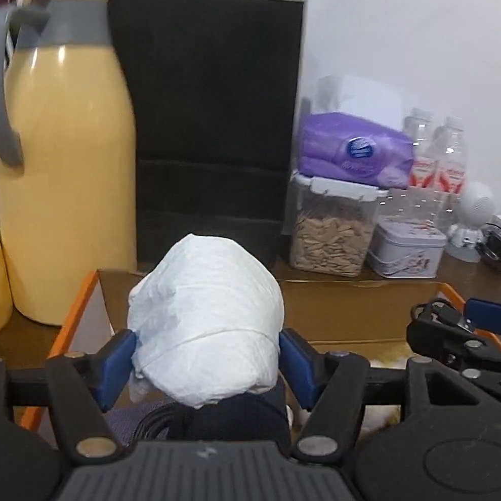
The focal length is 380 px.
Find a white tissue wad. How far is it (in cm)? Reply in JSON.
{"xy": [206, 316], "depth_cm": 12.8}
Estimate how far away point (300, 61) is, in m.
0.372
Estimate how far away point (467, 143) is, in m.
0.523
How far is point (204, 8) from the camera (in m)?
0.359
